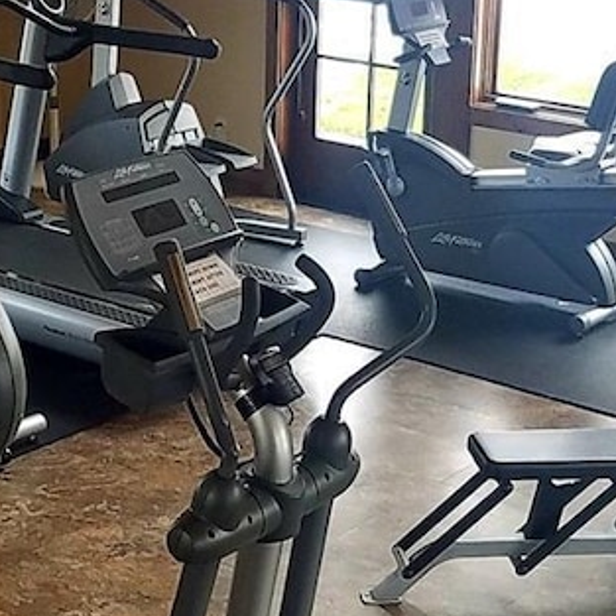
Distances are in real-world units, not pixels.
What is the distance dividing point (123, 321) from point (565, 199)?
172 cm

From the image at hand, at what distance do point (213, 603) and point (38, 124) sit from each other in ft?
9.05

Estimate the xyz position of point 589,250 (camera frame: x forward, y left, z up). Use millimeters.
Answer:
(6091, -1029, 211)

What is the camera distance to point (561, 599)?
4.10m

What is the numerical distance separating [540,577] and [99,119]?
9.91 feet

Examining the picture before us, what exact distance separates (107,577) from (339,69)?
3843 mm

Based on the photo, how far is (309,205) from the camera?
7.68 metres

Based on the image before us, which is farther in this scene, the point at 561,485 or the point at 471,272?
the point at 471,272

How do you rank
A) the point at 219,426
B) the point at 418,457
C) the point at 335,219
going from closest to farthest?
1. the point at 219,426
2. the point at 418,457
3. the point at 335,219

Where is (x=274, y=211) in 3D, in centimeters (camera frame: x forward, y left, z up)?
(752, 15, 44)

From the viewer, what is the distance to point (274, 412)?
2.51m

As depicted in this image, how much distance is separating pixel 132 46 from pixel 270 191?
106 inches

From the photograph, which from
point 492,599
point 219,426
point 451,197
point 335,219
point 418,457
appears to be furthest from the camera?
point 335,219

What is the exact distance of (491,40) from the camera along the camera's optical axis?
22.8 feet

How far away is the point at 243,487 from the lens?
241 cm

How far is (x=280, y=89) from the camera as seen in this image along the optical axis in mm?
6319

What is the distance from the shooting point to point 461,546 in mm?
4045

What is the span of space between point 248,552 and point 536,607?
167 centimetres

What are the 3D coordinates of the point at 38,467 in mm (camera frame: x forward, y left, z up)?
(4774, 786, -465)

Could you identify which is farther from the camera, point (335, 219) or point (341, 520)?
point (335, 219)

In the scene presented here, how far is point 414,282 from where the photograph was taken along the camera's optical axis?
8.23ft

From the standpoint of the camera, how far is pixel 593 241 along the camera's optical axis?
607cm

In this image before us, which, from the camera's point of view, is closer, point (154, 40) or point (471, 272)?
point (154, 40)
